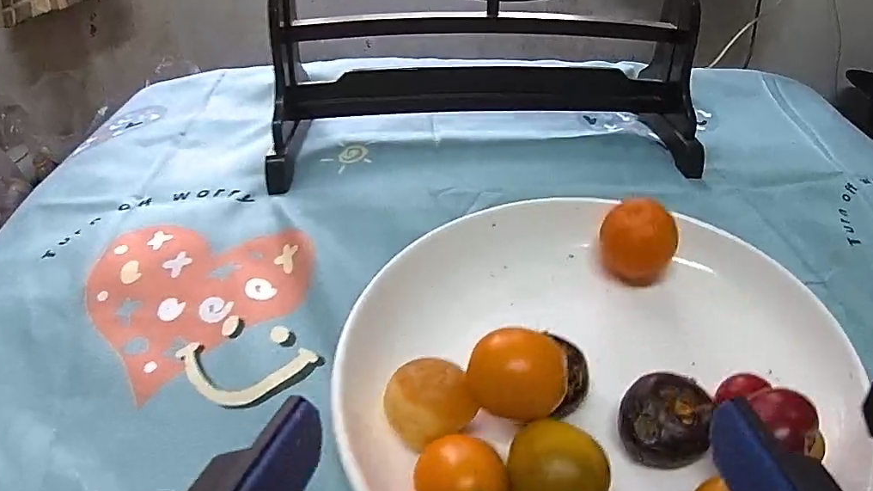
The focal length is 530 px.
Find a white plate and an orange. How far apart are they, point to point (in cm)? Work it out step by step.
White plate: pixel (726, 311), depth ~ 29.1 cm
Orange: pixel (640, 238), depth ~ 28.8 cm
Offset across the image ~ 6.9 cm
Depth offset = 29.1 - 28.8 = 0.3 cm
Straight-line distance = sqrt(offset across the image**2 + depth offset**2) = sqrt(6.9**2 + 0.3**2) = 6.9 cm
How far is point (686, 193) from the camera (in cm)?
41.7
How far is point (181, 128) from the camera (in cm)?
43.8
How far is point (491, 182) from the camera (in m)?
0.38
